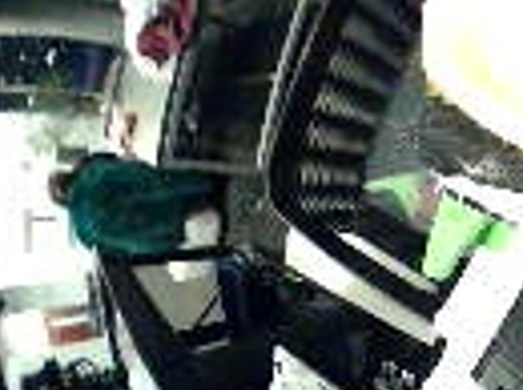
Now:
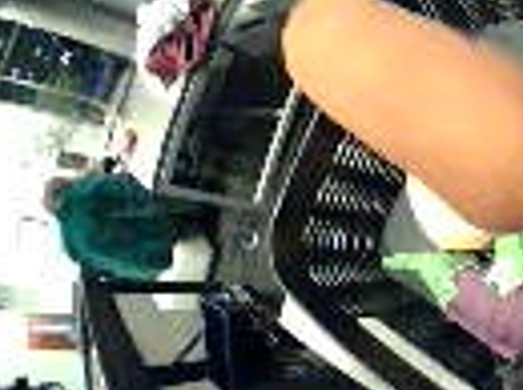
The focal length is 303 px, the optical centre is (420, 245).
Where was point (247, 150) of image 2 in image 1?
[245, 118]
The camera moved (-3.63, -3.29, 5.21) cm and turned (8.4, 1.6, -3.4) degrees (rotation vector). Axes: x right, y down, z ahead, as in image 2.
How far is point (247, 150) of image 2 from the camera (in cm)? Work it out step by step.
Match in image 1: (245, 118)
Lens distortion: too large to triangulate
Depth ≈ 163.6 cm
